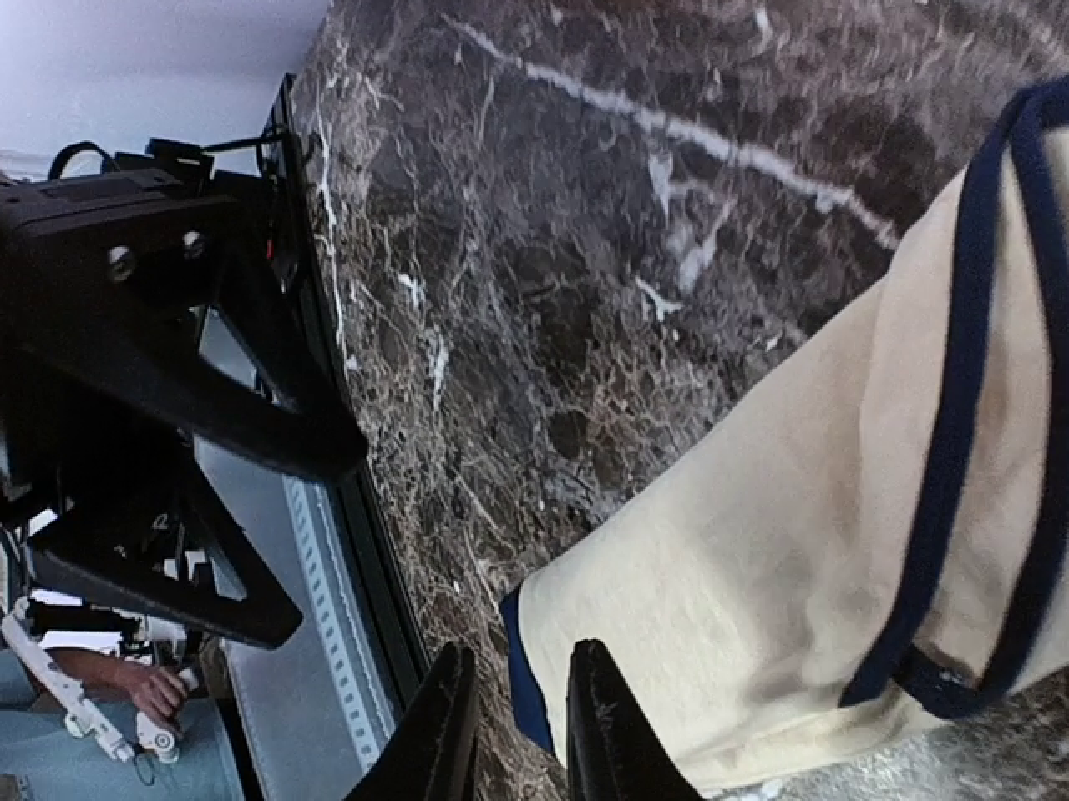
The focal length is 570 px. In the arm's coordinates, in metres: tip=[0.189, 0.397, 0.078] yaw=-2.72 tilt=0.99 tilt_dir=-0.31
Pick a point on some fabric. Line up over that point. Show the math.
Fabric: at (740, 591)
Going straight down, the gripper lands at: (657, 643)
Offset right in the image ≈ 0.020 m
Offset up in the image ≈ 0.014 m
Image right, in the arm's axes = (cos(yaw), sin(yaw)) = (cos(-2.72), sin(-2.72)) = (-0.912, -0.409)
Image up, in the arm's axes = (-sin(yaw), cos(yaw)) = (0.409, -0.912)
Move = offset right · image right + offset up · image up = 0.020 · (-0.912, -0.409) + 0.014 · (0.409, -0.912) = (-0.013, -0.021) m
Goal = tip + move = (0.189, 0.397) + (-0.013, -0.021) = (0.176, 0.376) m
Distance to move = √((-0.013)² + (-0.021)²) = 0.025 m
Lined up before the move (within 0.02 m)? 0.025 ≥ 0.02, so no
